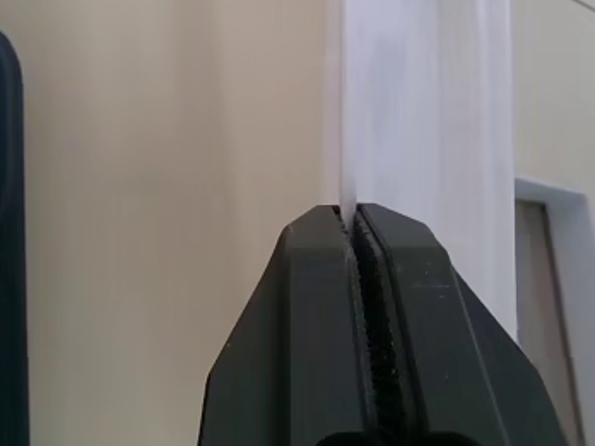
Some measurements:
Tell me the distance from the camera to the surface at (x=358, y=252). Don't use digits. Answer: nine centimetres
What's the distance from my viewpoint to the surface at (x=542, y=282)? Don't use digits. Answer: twenty-nine centimetres
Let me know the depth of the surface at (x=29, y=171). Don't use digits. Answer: fifteen centimetres
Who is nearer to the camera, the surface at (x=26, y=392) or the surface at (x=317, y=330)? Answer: the surface at (x=317, y=330)
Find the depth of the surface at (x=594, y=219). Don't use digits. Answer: thirty-two centimetres
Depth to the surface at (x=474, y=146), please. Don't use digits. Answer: eighteen centimetres
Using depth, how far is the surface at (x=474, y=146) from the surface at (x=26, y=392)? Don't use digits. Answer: thirteen centimetres
